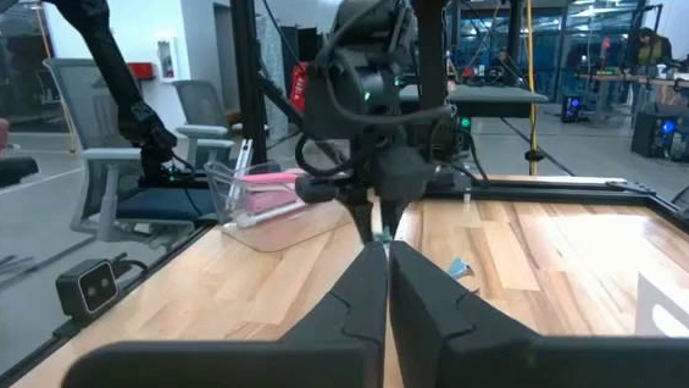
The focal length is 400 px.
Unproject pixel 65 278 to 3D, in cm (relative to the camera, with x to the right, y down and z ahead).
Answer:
(-27.5, 8.4, 39.1)

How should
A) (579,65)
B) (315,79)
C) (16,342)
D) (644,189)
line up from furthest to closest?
(579,65) → (16,342) → (644,189) → (315,79)

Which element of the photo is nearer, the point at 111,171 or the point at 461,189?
the point at 461,189

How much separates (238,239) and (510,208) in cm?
46.8

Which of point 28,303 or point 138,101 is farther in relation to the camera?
point 28,303

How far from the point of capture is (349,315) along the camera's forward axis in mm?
64

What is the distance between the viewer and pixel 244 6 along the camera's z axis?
2.287ft

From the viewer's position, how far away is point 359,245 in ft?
1.86

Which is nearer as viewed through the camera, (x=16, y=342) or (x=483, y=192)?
(x=483, y=192)

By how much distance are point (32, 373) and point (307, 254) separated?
30.8 cm

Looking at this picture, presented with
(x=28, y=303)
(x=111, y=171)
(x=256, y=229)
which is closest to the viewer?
(x=256, y=229)

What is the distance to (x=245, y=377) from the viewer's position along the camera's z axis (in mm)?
35

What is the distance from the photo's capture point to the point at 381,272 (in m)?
0.08

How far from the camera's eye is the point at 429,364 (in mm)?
68

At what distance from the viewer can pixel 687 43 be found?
4298mm

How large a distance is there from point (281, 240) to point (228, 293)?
14.1cm

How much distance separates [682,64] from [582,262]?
17.166 feet

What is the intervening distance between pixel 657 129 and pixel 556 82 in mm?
1239

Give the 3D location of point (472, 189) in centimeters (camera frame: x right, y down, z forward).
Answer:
(24.5, -0.8, 75.2)

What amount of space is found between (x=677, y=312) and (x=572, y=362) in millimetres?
337

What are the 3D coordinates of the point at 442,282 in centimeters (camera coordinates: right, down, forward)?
(1.9, 1.8, 7.8)

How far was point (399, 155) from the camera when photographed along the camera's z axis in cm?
39.3

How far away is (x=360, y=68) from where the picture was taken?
0.35m
